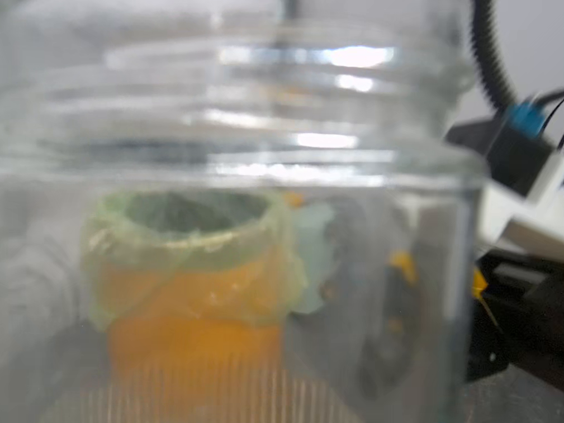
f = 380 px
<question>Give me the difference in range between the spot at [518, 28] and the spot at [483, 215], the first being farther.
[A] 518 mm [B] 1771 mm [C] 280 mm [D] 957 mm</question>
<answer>A</answer>
